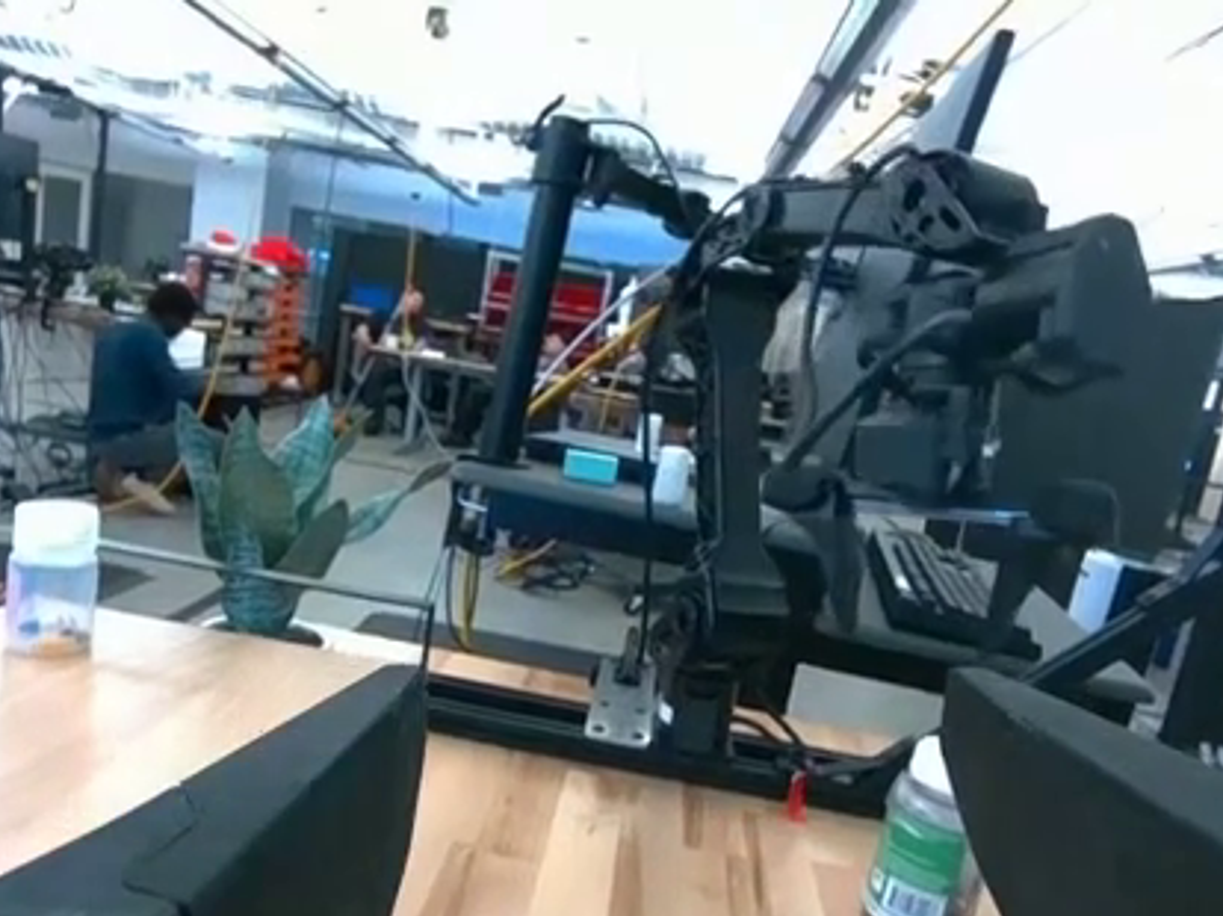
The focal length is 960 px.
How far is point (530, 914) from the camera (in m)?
0.528
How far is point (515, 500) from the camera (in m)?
1.064
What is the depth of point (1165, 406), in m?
3.346
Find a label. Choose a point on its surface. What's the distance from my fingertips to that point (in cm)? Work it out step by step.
Where the fingertips would meet: at (690, 708), depth: about 11.0 cm
Label: at (911, 890), depth: about 55.7 cm
Ahead = object depth - fingertip depth = 55.7 - 11.0 = 44.7 cm
Right of the fingertips: about 17.1 cm
Down from the fingertips: about 18.6 cm
Distance = sqrt(ahead^2 + right^2 + down^2) = sqrt(44.7^2 + 17.1^2 + 18.6^2) = 51.3 cm
